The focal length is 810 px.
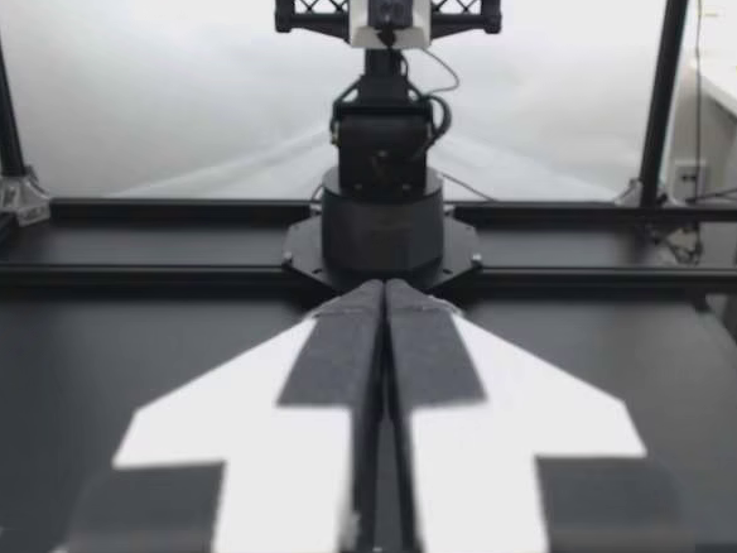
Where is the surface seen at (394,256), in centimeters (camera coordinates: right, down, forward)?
(2.3, -1.7, 71.8)

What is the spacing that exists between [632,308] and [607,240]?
14.2 cm

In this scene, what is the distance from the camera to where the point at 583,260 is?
814mm

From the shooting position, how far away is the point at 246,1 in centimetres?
91.4

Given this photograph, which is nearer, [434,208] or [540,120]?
[434,208]

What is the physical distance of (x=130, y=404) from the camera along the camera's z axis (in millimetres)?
626

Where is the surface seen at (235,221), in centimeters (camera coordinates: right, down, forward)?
(-15.1, -6.3, 92.2)

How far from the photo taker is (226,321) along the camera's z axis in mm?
732

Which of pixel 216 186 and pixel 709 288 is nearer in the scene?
pixel 709 288

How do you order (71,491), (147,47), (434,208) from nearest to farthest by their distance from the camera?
(71,491), (434,208), (147,47)

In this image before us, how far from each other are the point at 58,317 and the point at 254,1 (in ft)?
1.371

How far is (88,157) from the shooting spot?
100.3 cm

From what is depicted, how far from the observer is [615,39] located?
926mm

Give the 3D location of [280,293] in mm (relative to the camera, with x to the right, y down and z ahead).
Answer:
(-83, 16, 772)

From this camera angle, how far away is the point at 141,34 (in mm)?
934

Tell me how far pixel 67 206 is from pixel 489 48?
523mm

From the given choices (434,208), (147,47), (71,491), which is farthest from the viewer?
(147,47)

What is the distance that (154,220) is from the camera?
0.930 meters

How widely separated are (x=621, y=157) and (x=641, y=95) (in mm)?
79

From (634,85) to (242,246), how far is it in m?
0.500

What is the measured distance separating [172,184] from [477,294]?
1.494 feet

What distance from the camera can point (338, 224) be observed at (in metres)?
0.721

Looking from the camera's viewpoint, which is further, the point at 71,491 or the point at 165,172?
the point at 165,172
